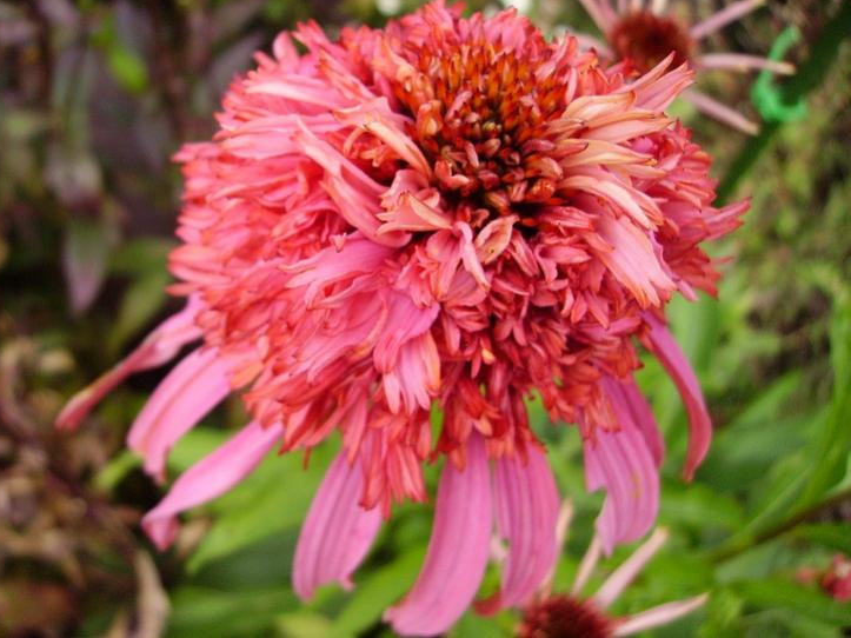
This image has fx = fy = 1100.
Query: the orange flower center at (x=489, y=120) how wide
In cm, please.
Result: 2 centimetres
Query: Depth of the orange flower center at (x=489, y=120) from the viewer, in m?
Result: 0.13 metres
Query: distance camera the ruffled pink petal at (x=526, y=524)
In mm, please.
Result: 150 millimetres
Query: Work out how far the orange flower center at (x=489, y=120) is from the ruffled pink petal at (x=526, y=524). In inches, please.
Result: 2 inches
